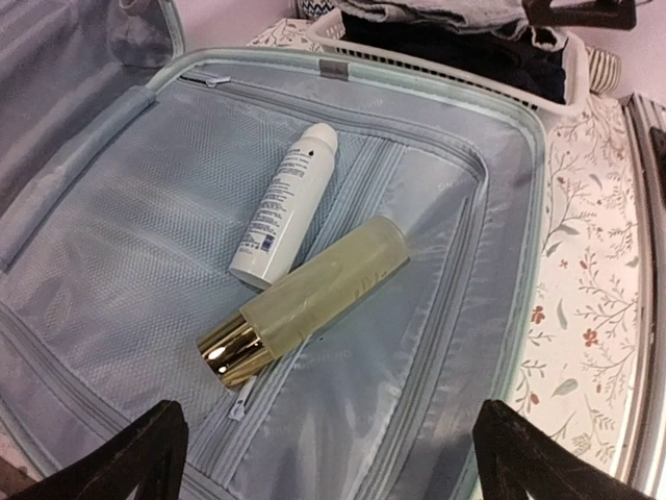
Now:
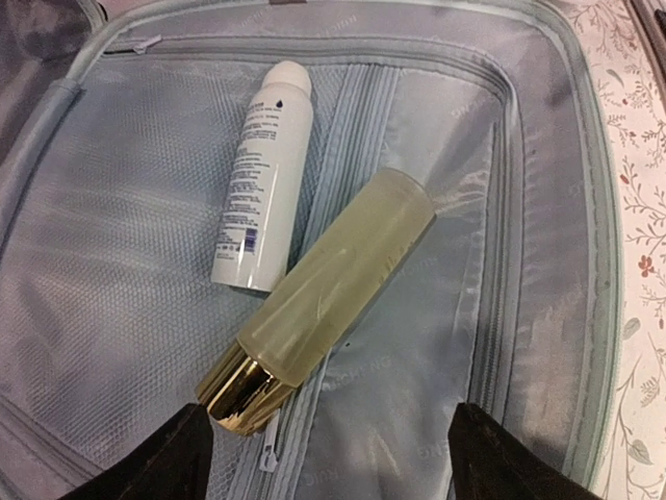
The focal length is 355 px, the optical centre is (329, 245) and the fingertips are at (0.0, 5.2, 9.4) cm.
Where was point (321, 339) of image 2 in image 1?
[304, 325]
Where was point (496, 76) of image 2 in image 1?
[478, 163]
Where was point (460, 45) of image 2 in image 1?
[455, 135]
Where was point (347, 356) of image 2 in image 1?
[318, 346]
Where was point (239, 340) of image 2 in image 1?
[242, 310]
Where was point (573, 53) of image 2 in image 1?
[539, 150]
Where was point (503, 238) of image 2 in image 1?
[453, 279]
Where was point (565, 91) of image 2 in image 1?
[526, 179]
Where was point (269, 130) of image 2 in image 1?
[299, 170]
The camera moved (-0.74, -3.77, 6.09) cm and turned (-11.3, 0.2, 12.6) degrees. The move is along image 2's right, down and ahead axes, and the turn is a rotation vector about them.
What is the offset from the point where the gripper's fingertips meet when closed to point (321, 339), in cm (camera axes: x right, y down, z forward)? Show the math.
Same point in image 1: (304, 325)
Lens distortion: small
With the camera's turn undone = (304, 325) rotated by (11.3, -0.2, -12.6) degrees = (313, 258)
Disparity in y = 258 - 339 = -81 px
Pixels from centre = 258 - 245 = 13 px
Depth = (focal length * move down - pixels from centre * move ahead) / disparity = (355 * (-3.77) - 13 * 6.09) / (-81) = (-1338.35 - 79.17) / (-81) = -1417.52 / (-81) = 17.5 cm
Right of the camera = (x - centre x) * depth / focal length = (321 - 329) * 17.5 / 355 = -0.4 cm
Down from the camera = (y - centre y) * depth / focal length = (339 - 245) * 17.5 / 355 = 4.6 cm
From the fingertips = (right, down, depth) - fingertips = (-0.4, 4.6, 17.5) - (0.0, 5.2, 9.4) = (-0.4, -0.6, 8.1) cm
Would the fingertips close on that exact spot? no
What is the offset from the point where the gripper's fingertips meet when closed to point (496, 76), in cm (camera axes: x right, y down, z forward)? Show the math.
Same point in image 1: (478, 163)
Lens distortion: too large to triangulate
Depth ~ 19.4 cm
Right of the camera ~ 10.8 cm
Down from the camera ~ -10.9 cm
From the fingertips = (right, down, depth) - fingertips = (10.8, -10.9, 19.4) - (0.0, 5.2, 9.4) = (10.8, -16.1, 10.0) cm
Would the fingertips close on that exact spot? no
